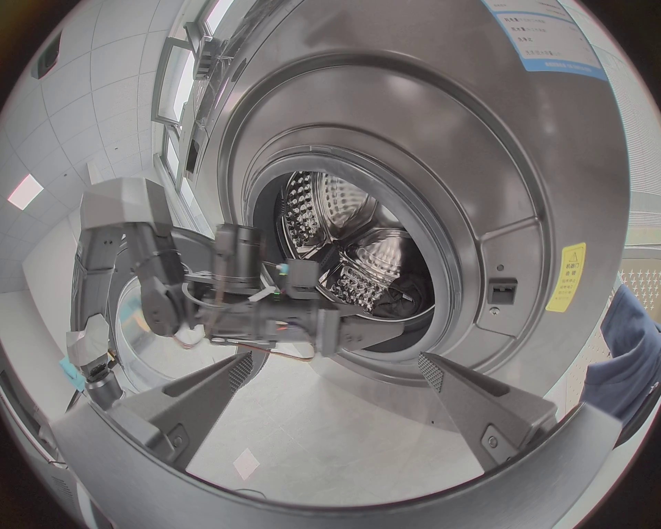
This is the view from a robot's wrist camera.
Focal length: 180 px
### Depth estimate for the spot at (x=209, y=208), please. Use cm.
Approx. 33.0 cm

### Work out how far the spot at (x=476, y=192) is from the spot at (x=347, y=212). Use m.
Approx. 0.435 m

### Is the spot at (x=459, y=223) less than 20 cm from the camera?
Yes

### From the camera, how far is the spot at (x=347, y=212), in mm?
Approx. 504 mm

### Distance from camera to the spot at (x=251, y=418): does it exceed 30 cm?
Yes

